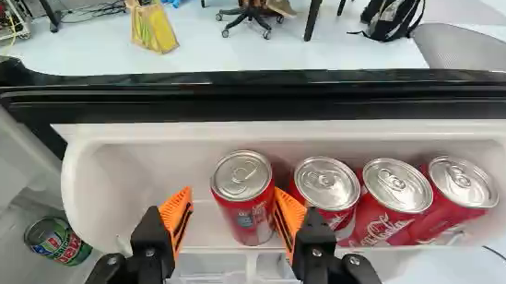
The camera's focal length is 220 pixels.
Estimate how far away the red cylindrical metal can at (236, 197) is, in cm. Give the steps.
Actual span: about 4.9 cm
Opposite edges: (215, 197), (273, 197)
Span in pixels = 273 - 215 = 58 px
Distance = focal length * actual span / span in pixels = 220 * 4.9 / 58 = 18.6 cm
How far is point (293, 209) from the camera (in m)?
0.160
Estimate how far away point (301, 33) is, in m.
2.033
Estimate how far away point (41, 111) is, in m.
0.169
